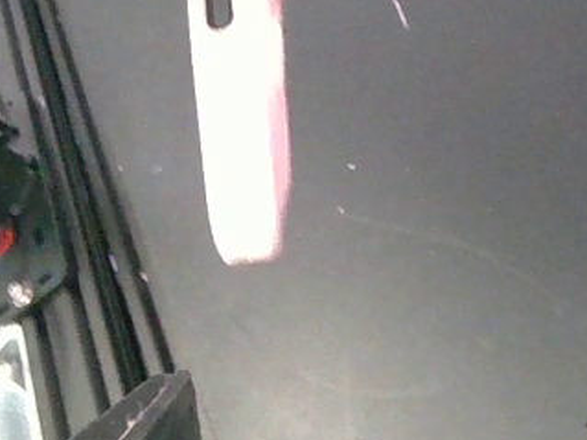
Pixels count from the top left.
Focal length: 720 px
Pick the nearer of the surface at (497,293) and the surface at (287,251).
The surface at (497,293) is nearer the lens.
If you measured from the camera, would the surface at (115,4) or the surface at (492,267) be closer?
The surface at (492,267) is the nearer one.
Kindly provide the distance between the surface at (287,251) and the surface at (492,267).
0.120 m
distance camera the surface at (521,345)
Roughly 0.327 m from the viewpoint.
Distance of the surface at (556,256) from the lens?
Its depth is about 0.334 m.
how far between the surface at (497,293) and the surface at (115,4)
Roughly 0.419 m.
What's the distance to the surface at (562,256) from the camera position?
The depth is 0.333 m.
